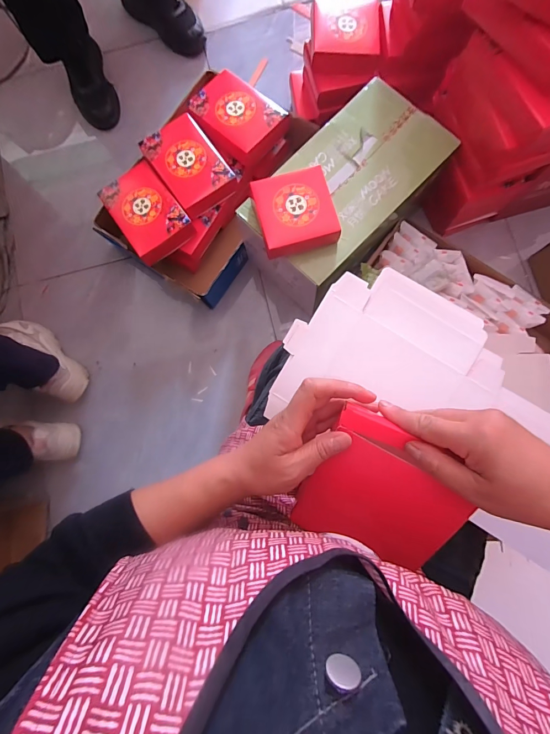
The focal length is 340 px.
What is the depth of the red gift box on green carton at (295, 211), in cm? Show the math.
Endpoints: (285, 173), (307, 251)
Real size ≈ 14.5 cm
Apparent size = √((307 - 285)² + (251 - 173)²) = 81 px
Depth = focal length · real size / apparent size = 340 · 14.5 / 81 = 60.9 cm
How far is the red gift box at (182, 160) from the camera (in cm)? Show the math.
Endpoints: (161, 128), (218, 204)
Real size ≈ 20.7 cm
Apparent size = √((218 - 161)² + (204 - 128)²) = 95 px
Depth = focal length · real size / apparent size = 340 · 20.7 / 95 = 74.1 cm
